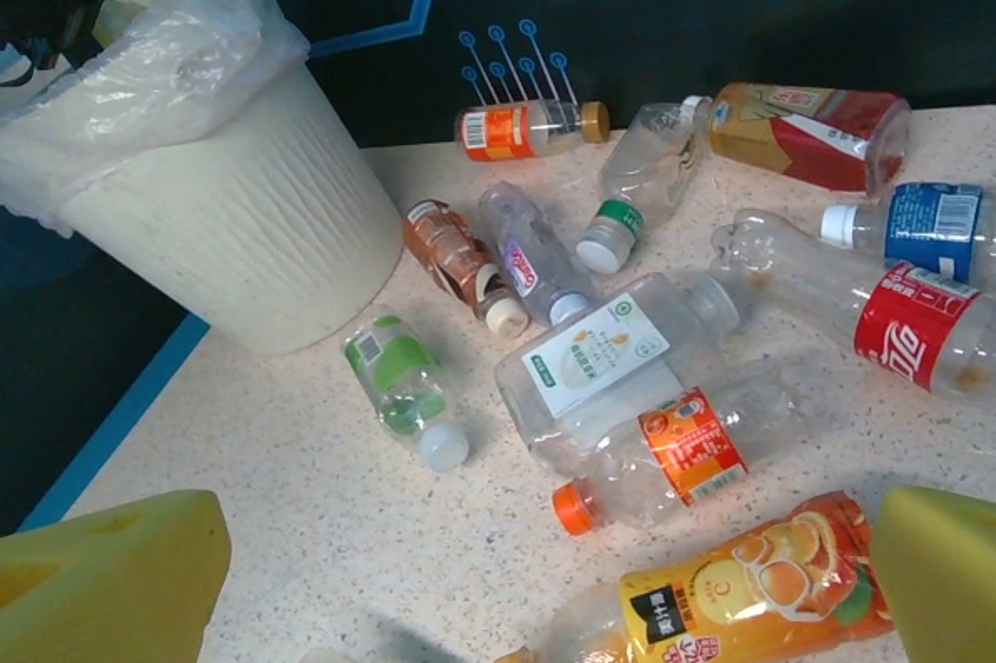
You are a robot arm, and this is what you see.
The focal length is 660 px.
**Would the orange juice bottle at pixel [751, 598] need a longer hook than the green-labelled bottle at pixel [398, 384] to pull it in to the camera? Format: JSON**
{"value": "no"}

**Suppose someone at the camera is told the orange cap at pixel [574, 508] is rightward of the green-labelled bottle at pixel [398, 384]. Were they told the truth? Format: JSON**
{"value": "yes"}

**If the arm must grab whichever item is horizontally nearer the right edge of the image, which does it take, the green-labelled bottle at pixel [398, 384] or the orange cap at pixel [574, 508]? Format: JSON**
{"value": "the orange cap"}

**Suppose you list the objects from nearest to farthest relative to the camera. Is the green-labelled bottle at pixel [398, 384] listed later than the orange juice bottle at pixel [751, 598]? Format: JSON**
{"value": "yes"}

